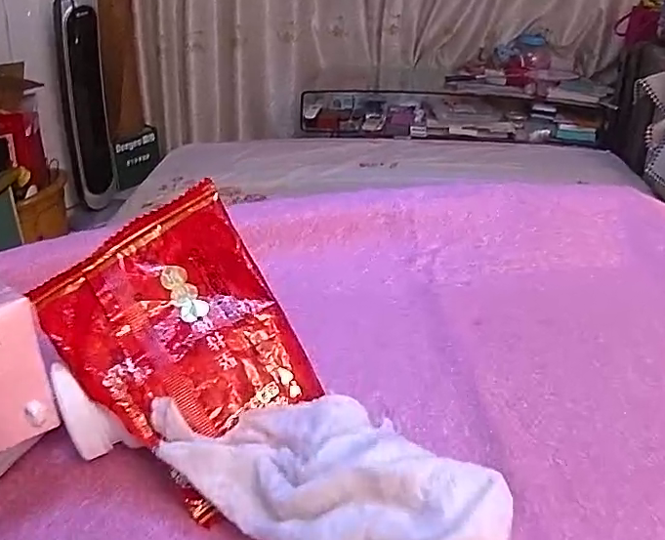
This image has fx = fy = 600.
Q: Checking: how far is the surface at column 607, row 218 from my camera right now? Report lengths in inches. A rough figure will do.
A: 14 inches.
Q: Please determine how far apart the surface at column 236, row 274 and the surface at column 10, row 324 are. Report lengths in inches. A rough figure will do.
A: 3 inches.
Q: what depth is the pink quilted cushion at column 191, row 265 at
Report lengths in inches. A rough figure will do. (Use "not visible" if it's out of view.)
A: not visible
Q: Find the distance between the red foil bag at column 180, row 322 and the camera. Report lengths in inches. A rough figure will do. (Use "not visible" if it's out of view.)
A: 8 inches.
